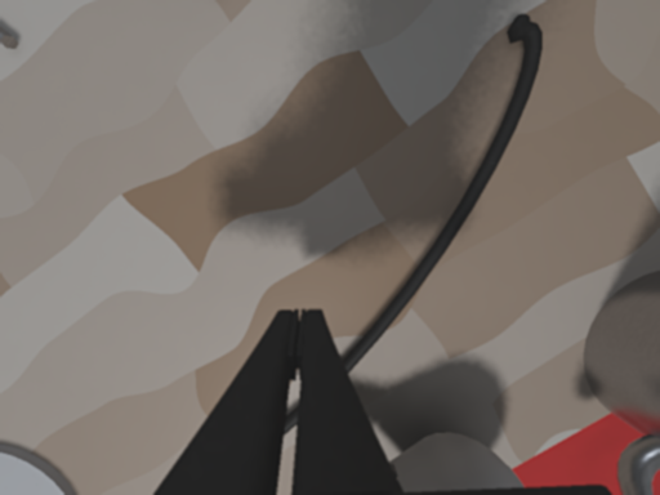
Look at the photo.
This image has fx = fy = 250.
Input: How far back from the lens is the point at (47, 356)?
(A) 66 mm
(B) 282 mm
(C) 136 mm
(D) 584 mm
Output: C
Input: Under 90 mm from the camera, the point at (499, 396)?
(A) Yes
(B) No
Output: B
Input: closer one? the point at (444, 371) / the point at (529, 81)
(A) the point at (444, 371)
(B) the point at (529, 81)
Output: B
Input: how far away is the point at (120, 186) from the camera in this shot
(A) 83 mm
(B) 125 mm
Output: B
Input: how far away is the point at (612, 356) from the camera in this shot
(A) 118 mm
(B) 79 mm
Output: A
Input: Need depth of the point at (607, 79) from the camera.
(A) 240 mm
(B) 28 mm
(C) 57 mm
(D) 117 mm
Output: D
Input: Say how far the point at (612, 356) is from the point at (607, 79).
(A) 351 mm
(B) 215 mm
(C) 81 mm
(D) 132 mm
Output: D
